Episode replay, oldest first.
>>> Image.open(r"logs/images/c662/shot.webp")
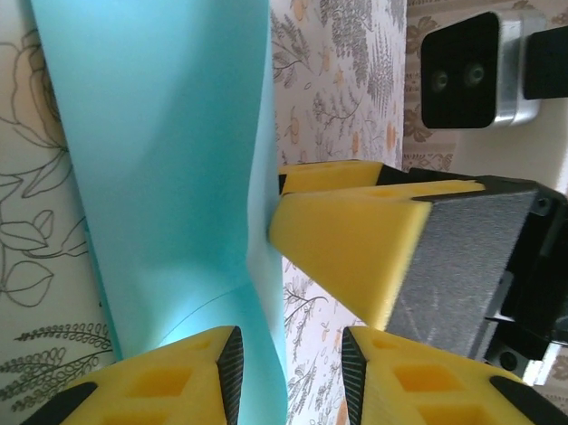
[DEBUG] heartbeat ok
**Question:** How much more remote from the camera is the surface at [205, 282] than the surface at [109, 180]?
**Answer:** 3.1 centimetres.

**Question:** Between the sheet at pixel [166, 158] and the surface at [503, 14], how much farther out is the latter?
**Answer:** 2.3 centimetres more distance.

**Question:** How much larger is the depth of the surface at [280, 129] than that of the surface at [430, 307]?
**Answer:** The surface at [280, 129] is 8.0 centimetres farther back.

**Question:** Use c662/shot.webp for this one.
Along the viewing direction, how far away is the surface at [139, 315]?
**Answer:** Around 9.5 centimetres.

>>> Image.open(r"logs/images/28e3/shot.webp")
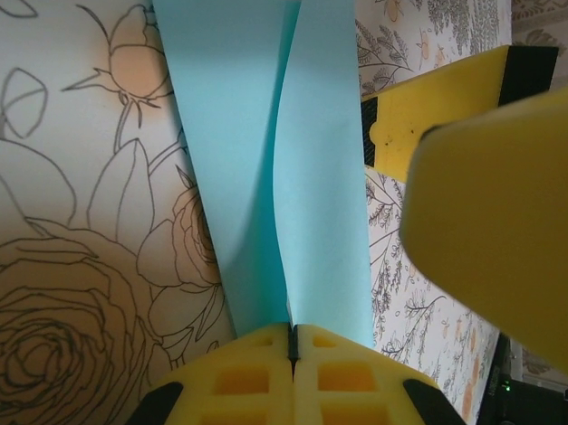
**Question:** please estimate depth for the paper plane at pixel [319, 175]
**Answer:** Its depth is about 10.4 centimetres.

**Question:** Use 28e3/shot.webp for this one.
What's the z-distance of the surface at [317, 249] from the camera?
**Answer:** That's 10.6 centimetres.

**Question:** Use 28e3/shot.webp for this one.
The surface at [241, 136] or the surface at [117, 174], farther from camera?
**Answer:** Farther: the surface at [241, 136]

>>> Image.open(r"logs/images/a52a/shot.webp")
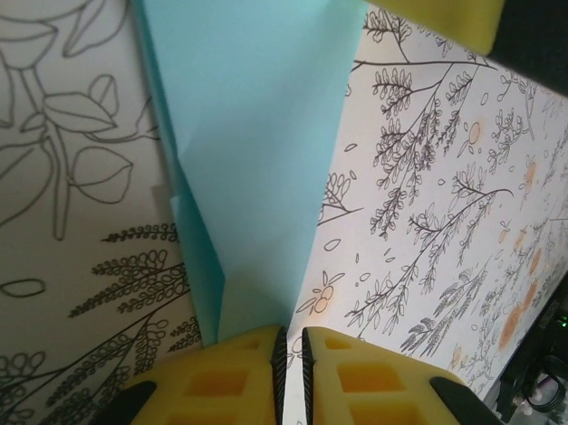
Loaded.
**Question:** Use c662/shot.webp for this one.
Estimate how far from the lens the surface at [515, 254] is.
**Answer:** That's 11.0 centimetres.

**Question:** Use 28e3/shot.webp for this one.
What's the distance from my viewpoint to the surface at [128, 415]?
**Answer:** Maybe 6.8 centimetres.

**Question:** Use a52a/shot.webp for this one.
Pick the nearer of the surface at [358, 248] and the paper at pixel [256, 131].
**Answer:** The paper at pixel [256, 131] is closer.

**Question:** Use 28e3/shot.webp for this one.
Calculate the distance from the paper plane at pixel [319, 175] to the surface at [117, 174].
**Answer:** Close to 5.7 centimetres.

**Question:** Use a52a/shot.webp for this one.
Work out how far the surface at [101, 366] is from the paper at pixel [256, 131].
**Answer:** It's about 5.4 centimetres.

